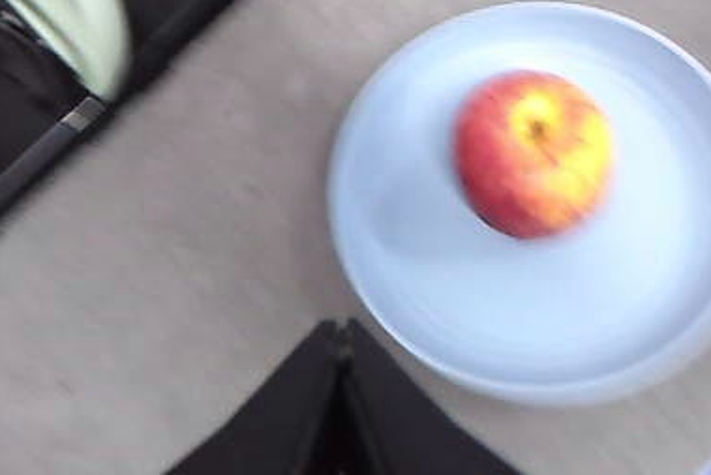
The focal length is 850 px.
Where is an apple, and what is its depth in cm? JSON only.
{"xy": [531, 136], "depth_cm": 40.6}
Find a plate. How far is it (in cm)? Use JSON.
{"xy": [589, 314], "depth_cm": 40.5}
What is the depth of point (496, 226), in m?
0.427
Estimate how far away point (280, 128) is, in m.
0.487
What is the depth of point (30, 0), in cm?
48.3
